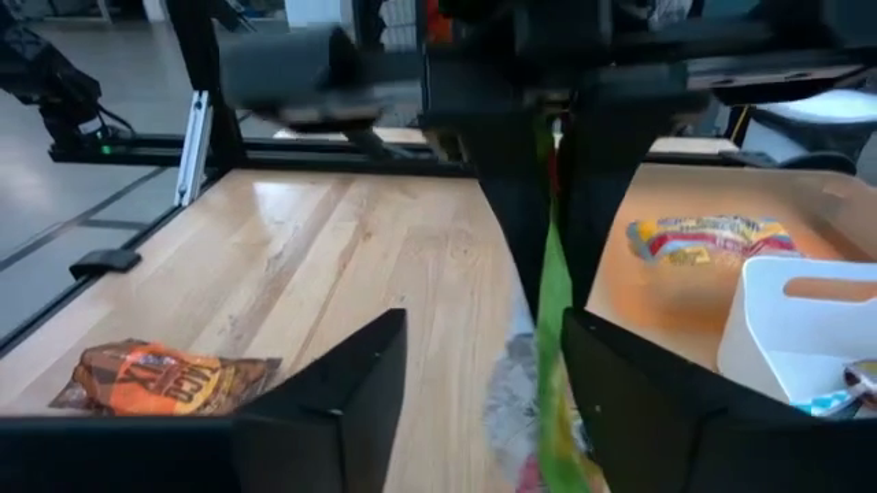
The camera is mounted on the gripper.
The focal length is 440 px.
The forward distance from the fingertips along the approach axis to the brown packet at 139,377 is 14.5 cm.
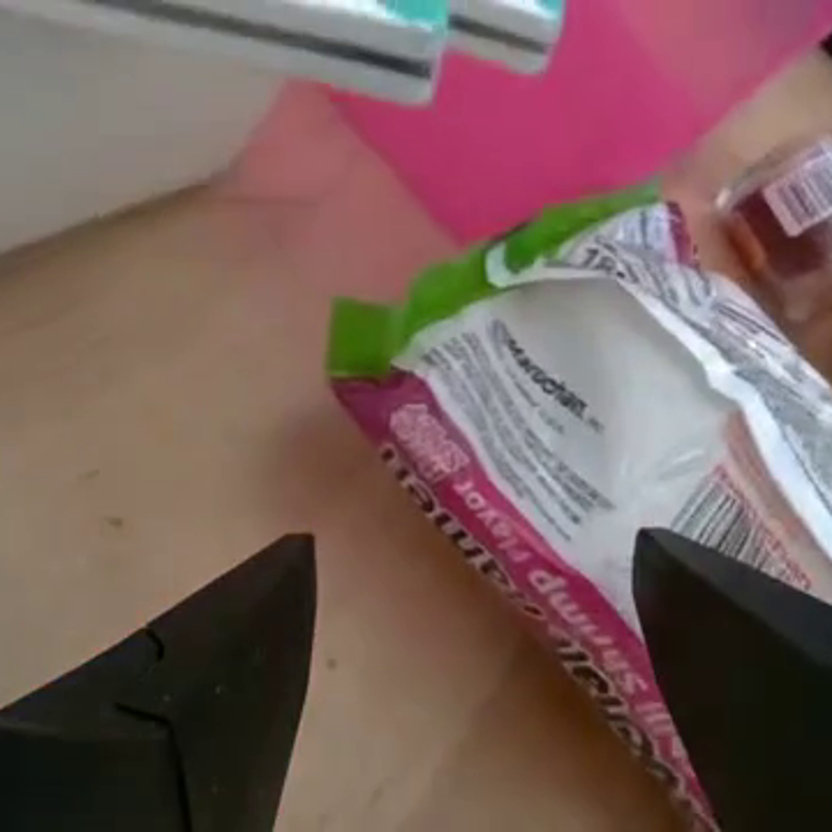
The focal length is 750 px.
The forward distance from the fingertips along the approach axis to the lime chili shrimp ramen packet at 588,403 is 2.4 cm.
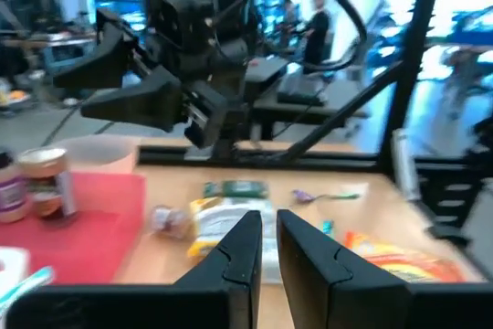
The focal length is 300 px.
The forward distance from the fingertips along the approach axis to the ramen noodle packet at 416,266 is 19.0 cm.
